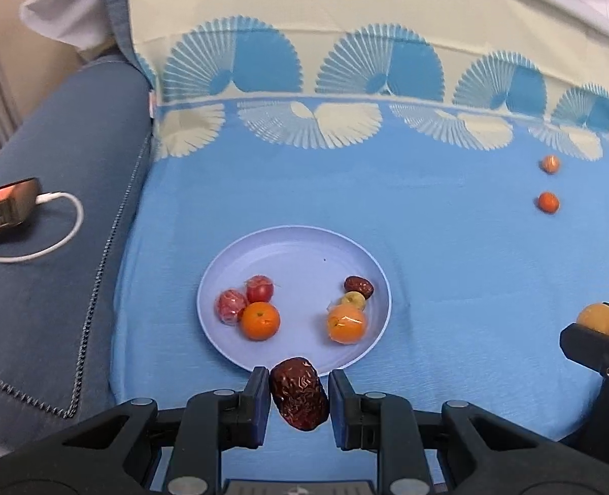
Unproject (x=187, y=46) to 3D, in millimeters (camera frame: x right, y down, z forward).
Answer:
(-217, -383, 614)

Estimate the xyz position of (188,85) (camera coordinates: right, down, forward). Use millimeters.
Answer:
(-220, -315, 654)

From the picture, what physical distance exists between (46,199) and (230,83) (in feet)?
1.576

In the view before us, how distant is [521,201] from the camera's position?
55.4 centimetres

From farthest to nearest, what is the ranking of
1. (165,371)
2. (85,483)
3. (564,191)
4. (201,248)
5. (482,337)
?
(564,191) → (201,248) → (482,337) → (165,371) → (85,483)

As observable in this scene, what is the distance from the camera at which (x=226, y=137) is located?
66.6 centimetres

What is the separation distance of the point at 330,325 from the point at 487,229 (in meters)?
0.301

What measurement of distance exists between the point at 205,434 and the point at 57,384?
0.260 metres

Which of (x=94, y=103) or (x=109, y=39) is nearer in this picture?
(x=94, y=103)

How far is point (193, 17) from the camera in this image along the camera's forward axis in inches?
23.37

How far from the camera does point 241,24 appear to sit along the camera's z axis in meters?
0.617

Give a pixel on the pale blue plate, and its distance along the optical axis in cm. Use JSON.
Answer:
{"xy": [297, 251], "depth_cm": 45.6}

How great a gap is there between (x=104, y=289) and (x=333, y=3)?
2.072 ft

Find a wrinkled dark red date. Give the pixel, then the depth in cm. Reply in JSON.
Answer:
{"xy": [300, 399], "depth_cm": 12.8}

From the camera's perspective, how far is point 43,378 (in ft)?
0.775

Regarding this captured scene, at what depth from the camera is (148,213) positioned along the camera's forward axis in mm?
502

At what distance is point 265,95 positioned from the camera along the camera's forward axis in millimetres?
704

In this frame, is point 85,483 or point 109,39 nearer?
point 85,483

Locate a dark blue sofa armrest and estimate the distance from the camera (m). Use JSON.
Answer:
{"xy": [23, 271], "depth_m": 0.259}

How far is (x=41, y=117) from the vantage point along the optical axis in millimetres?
434
